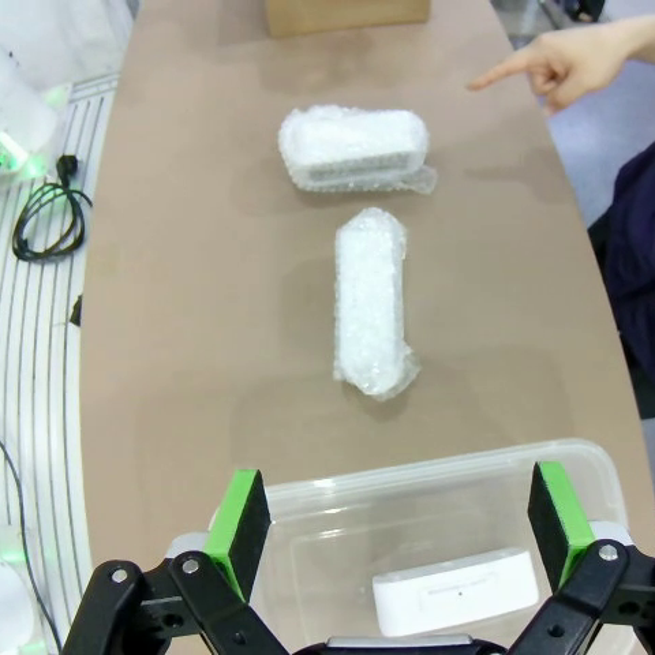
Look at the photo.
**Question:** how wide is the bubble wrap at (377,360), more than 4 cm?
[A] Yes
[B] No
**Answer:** [A] Yes

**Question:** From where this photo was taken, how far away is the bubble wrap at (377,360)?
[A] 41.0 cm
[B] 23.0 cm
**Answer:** [A] 41.0 cm

